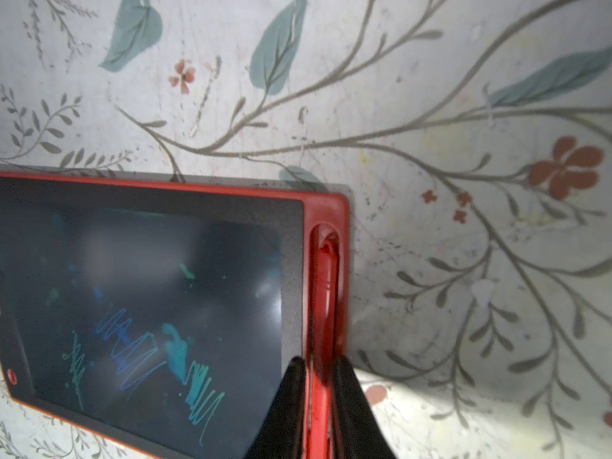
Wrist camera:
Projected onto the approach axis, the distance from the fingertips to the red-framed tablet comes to 1.1 inches.
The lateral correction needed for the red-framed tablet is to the left.
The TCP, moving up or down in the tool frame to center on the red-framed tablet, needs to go 0.5 inches up.
